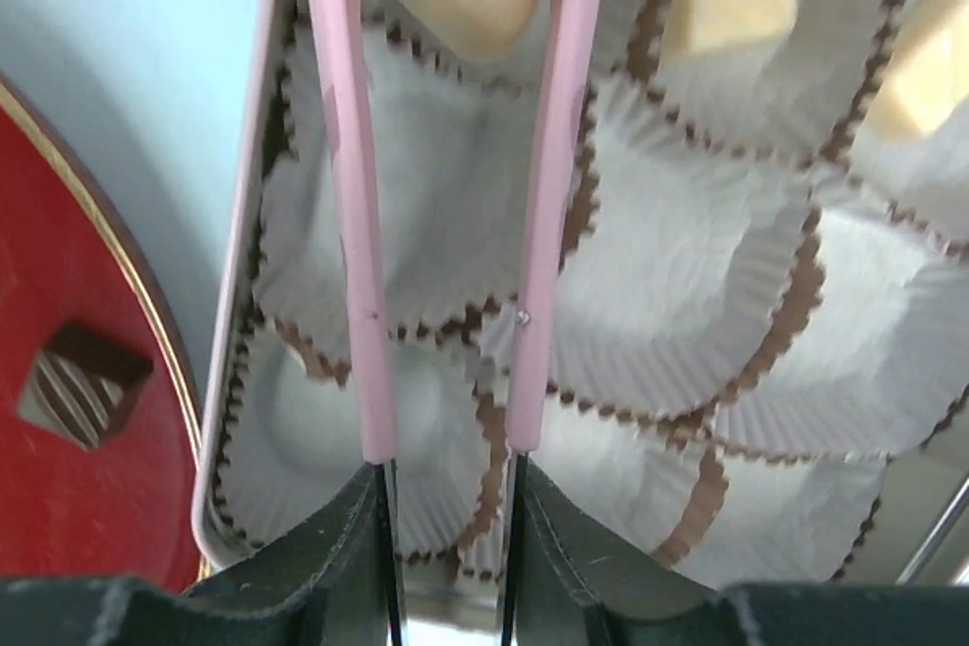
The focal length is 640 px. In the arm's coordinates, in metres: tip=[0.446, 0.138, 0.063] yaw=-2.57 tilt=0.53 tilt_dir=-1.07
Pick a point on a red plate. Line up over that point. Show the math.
Red plate: at (25, 503)
Going straight down, the gripper lands at: (449, 425)
Error right in the image ~ -0.133 m
Error up in the image ~ -0.032 m
Image right, in the arm's axes = (cos(yaw), sin(yaw)) = (cos(-2.57), sin(-2.57)) = (-0.841, -0.541)
Image up, in the arm's axes = (-sin(yaw), cos(yaw)) = (0.541, -0.841)
Move = error right * image right + error up * image up = -0.133 * (-0.841, -0.541) + (-0.032) * (0.541, -0.841) = (0.095, 0.099) m
Target = tip + move = (0.446, 0.138) + (0.095, 0.099) = (0.541, 0.237) m
Length of the move = sqrt(0.095**2 + 0.099**2) = 0.137 m
Already lined up (within 0.02 m)? 0.137 >= 0.02, so no
